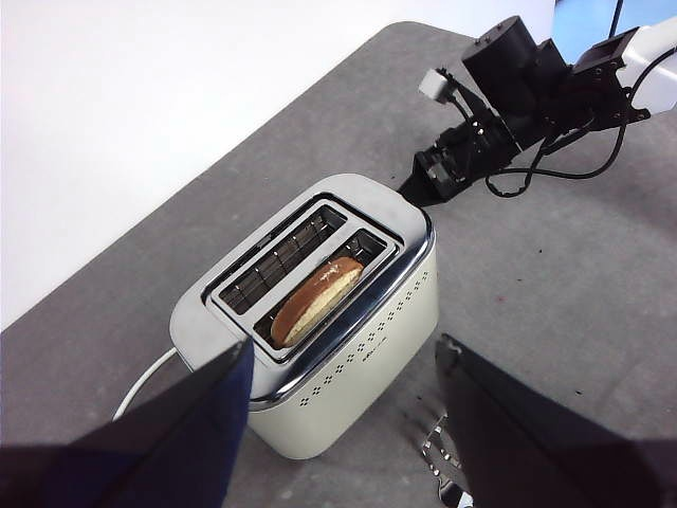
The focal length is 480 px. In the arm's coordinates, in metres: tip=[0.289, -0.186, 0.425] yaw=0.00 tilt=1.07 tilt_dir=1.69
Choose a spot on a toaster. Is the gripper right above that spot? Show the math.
Toaster: at (349, 339)
Spot straight below the gripper: below the picture
Offset right in the picture ≈ -0.045 m
Offset up in the picture ≈ 0.141 m
Picture right, in the arm's axes = (cos(yaw), sin(yaw)) = (cos(0.00), sin(0.00)) = (1.000, 0.000)
Picture up, in the arm's axes = (-sin(yaw), cos(yaw)) = (0.000, 1.000)
Move = offset right × picture right + offset up × picture up = -0.045 × (1.000, 0.000) + 0.141 × (0.000, 1.000) = (-0.045, 0.141) m
Goal = tip + move = (0.289, -0.186) + (-0.045, 0.141) = (0.244, -0.045) m
Distance to move = √((-0.045)² + 0.141²) = 0.148 m
Lined up (within 0.02 m)? 0.148 ≥ 0.02, so no
